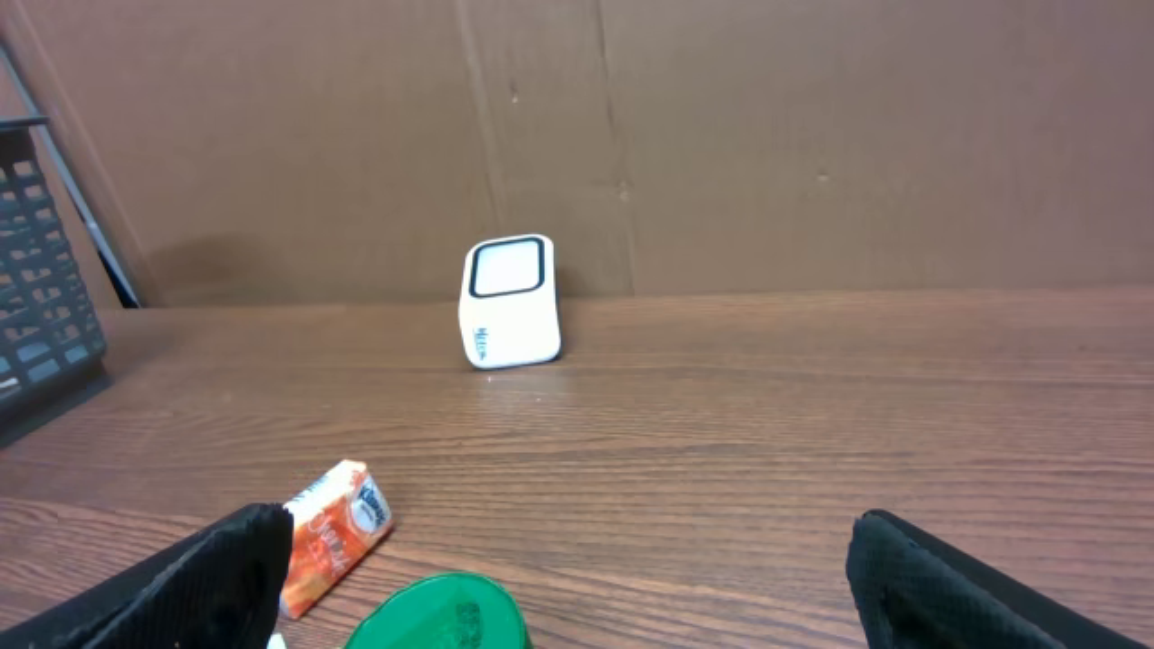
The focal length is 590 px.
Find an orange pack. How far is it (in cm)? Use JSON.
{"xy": [343, 516], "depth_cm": 33.6}
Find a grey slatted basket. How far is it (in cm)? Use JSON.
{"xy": [49, 330], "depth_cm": 57.6}
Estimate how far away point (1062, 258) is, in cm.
50.8
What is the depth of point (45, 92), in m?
0.815
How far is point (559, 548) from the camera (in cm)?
33.7
